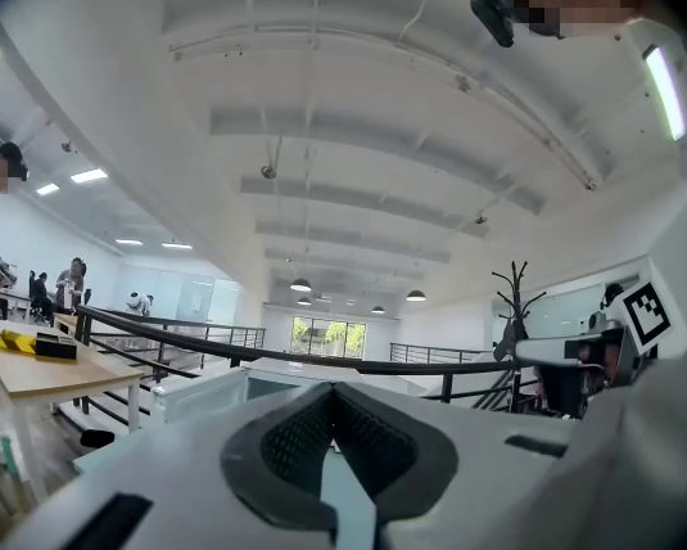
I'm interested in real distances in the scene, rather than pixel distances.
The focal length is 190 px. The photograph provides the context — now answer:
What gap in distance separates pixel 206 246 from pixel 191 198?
2.903 feet

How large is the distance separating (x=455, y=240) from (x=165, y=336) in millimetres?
6087

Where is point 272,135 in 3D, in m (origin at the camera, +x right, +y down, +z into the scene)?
(-0.913, -1.899, 2.224)

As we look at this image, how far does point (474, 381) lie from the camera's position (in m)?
2.57

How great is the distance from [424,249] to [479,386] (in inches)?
161.11

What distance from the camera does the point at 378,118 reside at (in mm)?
2232

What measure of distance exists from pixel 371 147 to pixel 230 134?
6.447 ft

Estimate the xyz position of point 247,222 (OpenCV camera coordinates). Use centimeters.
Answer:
(-237.2, -132.8, 442.9)

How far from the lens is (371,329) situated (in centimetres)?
712.4

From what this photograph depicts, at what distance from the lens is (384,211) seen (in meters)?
4.01

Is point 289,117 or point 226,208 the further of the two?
point 226,208

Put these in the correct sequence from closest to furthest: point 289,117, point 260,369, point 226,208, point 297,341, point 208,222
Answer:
point 260,369 < point 289,117 < point 208,222 < point 226,208 < point 297,341

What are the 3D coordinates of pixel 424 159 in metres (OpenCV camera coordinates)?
(1.194, -1.688, 2.557)

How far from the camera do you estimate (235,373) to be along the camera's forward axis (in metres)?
0.49

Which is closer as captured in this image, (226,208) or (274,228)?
(226,208)

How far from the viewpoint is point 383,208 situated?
4.01 metres

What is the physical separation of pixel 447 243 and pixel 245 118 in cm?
549.2

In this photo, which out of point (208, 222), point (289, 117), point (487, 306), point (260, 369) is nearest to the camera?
point (260, 369)

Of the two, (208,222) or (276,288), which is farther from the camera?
(276,288)

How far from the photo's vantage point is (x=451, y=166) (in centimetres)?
262.9

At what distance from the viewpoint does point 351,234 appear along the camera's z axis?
17.790ft

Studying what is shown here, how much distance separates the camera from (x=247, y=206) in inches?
165.04

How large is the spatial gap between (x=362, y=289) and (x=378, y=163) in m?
5.01
